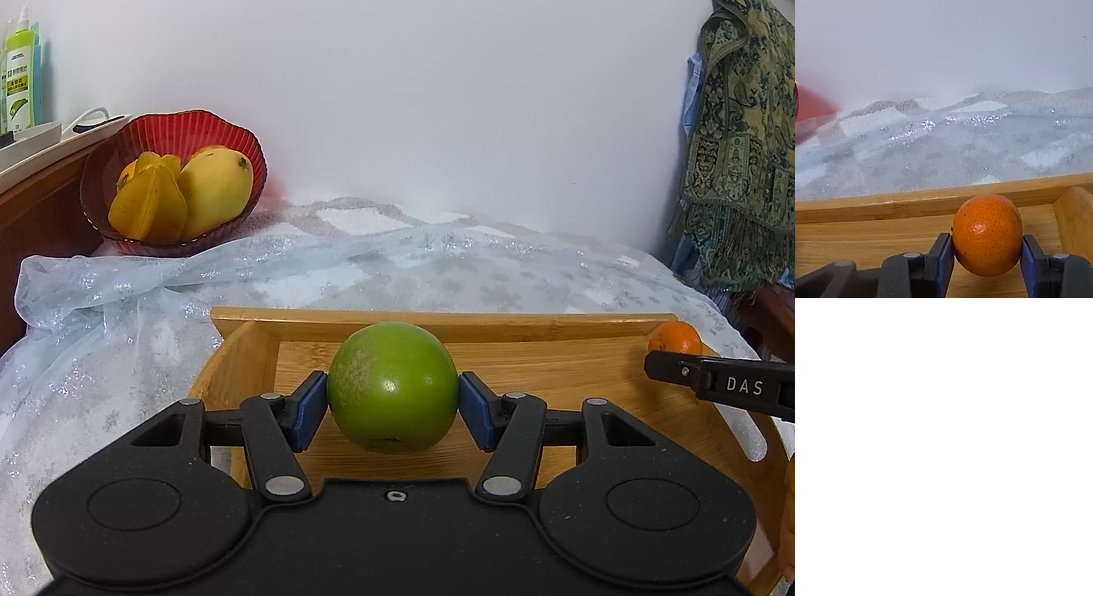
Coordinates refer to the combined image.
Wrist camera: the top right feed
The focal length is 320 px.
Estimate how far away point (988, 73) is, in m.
0.514
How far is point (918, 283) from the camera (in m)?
0.095
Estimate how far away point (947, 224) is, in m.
0.222
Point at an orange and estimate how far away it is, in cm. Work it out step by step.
Location: (987, 235)
Endpoints: (987, 194), (987, 277)
Size in the image = 277 - 194 = 83 px
Physical size ≈ 3.5 cm
Depth = focal length · physical size / size in the image = 320 · 3.5 / 83 = 13.5 cm
